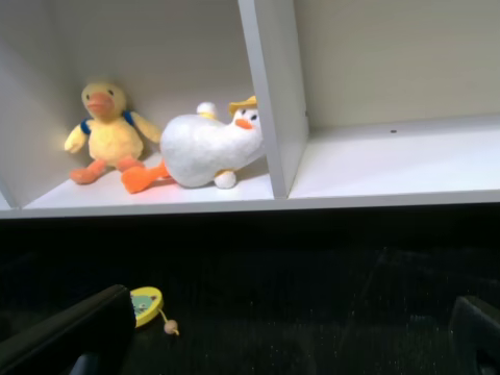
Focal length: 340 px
**Question:** Which direction along each gripper axis, and how far, to get the fingertips on the little yellow drum rattle?
[1] 0.155 meters to the right, then 0.183 meters up, then 0.175 meters forward
[2] 0.155 meters to the left, then 0.183 meters up, then 0.175 meters forward
[3] 0.155 meters to the right, then 0.183 meters down, then 0.175 meters forward
[4] 0.155 meters to the left, then 0.183 meters down, then 0.175 meters forward
**Answer:** 4

**Question:** Is the yellow plush duck leftwards compared to the claw?
[1] No
[2] Yes
**Answer:** 2

**Question:** how much further forward from the gripper tips to the yellow plush duck
[1] 0.195 meters
[2] 0.332 meters
**Answer:** 2

